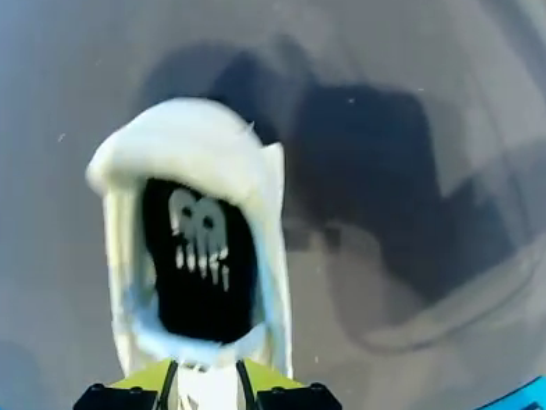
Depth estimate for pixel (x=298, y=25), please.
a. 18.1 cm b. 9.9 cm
a. 18.1 cm
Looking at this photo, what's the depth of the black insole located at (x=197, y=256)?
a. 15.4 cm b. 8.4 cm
a. 15.4 cm
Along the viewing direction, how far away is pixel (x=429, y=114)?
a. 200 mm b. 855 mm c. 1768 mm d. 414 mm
a. 200 mm
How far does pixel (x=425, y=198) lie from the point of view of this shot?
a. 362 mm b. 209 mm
b. 209 mm
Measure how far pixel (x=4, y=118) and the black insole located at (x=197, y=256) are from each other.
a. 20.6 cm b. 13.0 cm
a. 20.6 cm
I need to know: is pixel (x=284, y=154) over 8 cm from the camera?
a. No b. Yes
b. Yes
